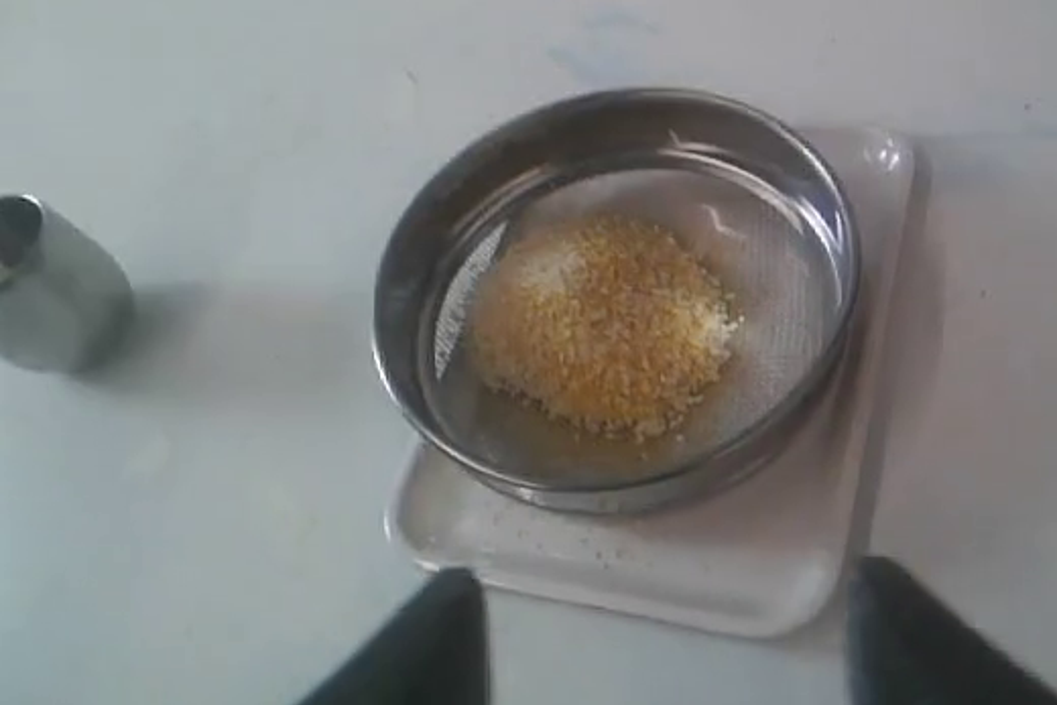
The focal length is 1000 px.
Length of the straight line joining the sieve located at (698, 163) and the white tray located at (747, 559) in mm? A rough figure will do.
193 mm

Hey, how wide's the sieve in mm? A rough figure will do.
Just about 198 mm.

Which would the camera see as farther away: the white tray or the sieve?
Farther: the sieve

